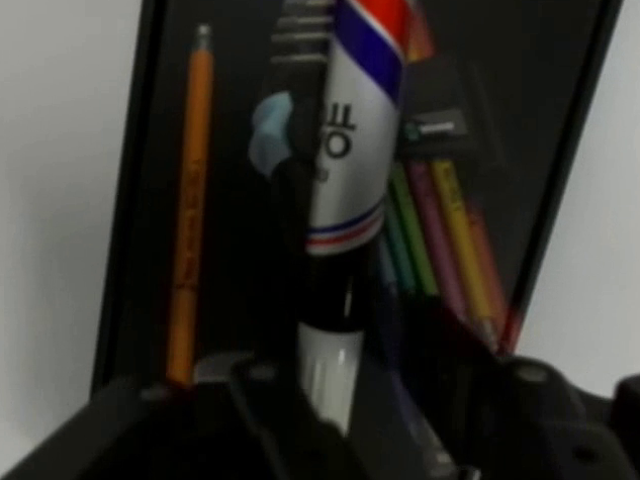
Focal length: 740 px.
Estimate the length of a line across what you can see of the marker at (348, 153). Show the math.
True span ≈ 1.5 cm
Endpoints: (319, 149), (392, 160)
Span in pixels = √((392 - 319)² + (160 - 149)²) = 74 px
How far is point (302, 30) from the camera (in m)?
0.152
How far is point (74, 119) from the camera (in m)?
0.191
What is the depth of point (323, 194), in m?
0.151
